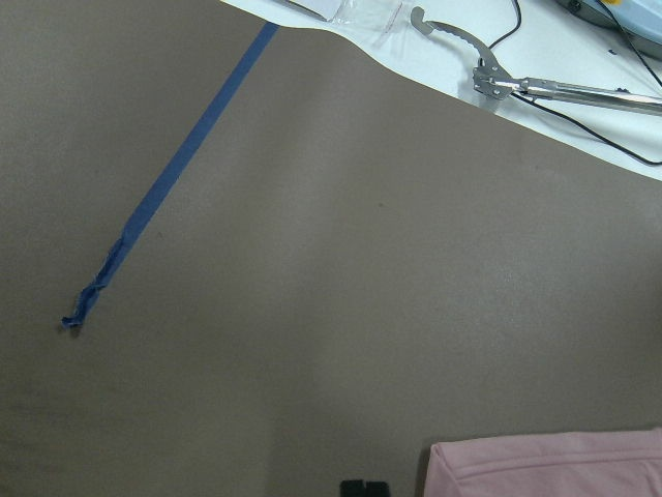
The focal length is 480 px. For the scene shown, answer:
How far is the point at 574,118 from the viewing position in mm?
534

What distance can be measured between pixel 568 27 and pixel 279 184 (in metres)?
0.52

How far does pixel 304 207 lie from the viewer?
0.29 metres

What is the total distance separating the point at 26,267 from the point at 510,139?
1.030ft

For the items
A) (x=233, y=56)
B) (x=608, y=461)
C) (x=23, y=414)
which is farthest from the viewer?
(x=233, y=56)

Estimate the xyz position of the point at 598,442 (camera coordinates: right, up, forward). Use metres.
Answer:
(0.141, -0.101, 0.254)

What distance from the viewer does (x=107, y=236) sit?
255 millimetres

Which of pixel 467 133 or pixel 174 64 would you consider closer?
pixel 174 64

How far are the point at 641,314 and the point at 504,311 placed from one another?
94 mm

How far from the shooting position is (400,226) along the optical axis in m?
0.29

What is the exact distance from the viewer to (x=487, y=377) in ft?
0.85

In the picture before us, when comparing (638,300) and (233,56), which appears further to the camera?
(233,56)

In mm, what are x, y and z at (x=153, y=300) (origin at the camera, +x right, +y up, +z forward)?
(-90, -25, 244)

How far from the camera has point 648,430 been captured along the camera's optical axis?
0.863ft

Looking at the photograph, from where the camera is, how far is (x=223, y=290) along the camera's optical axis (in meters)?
0.25

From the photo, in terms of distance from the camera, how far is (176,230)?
264 millimetres

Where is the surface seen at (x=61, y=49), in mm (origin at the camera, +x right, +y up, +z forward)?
(-173, 129, 307)

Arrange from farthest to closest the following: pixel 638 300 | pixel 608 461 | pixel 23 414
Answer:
pixel 638 300
pixel 608 461
pixel 23 414

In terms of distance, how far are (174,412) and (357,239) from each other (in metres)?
0.13

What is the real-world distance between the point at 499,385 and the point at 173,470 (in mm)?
168

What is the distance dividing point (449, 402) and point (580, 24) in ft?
1.93

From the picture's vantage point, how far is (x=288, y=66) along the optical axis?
337 millimetres

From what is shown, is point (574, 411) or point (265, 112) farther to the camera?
point (265, 112)
